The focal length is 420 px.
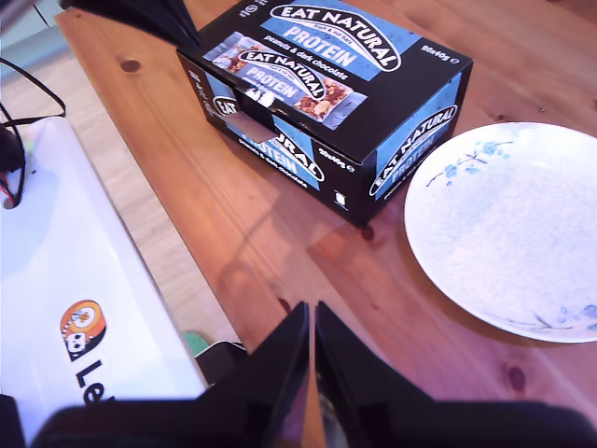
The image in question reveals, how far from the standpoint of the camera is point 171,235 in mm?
1269

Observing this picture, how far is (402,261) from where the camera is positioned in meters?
0.357

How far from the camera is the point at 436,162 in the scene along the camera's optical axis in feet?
1.194

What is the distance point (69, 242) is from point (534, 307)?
394mm

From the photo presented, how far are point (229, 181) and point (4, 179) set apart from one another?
0.229 m

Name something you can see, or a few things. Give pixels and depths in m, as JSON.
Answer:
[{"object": "carton box", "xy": [327, 93], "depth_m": 0.342}]

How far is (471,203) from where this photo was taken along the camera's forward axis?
36.6 centimetres

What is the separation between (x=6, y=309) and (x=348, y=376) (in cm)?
38.1

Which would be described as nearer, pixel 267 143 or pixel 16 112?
pixel 267 143

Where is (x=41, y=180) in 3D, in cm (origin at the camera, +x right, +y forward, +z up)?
(-26.8, 43.2, 4.7)

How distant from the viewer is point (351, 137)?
1.032ft

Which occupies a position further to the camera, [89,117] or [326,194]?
[89,117]

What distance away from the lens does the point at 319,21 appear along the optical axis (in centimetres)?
39.3

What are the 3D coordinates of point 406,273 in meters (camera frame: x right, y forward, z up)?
(0.084, 0.352, -0.039)

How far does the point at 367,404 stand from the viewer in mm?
71

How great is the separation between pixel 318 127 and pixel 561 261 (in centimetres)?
21.5

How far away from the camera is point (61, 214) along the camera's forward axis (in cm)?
40.6

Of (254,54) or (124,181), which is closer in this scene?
(254,54)
